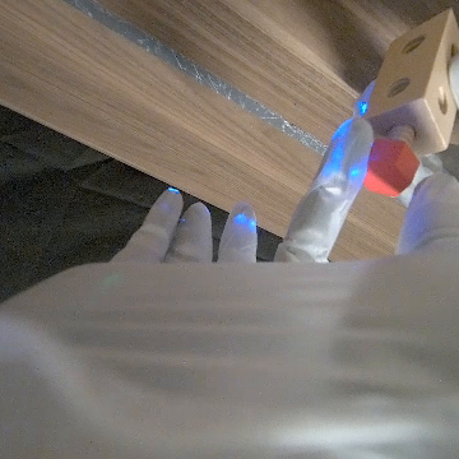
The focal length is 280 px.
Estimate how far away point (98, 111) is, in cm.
36.8
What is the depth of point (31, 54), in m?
0.31
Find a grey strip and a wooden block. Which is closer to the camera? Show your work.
Grey strip: pixel (254, 106), depth ≈ 29.7 cm
Wooden block: pixel (421, 70), depth ≈ 13.8 cm
Depths: 13.8 < 29.7
Answer: wooden block
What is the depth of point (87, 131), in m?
0.42
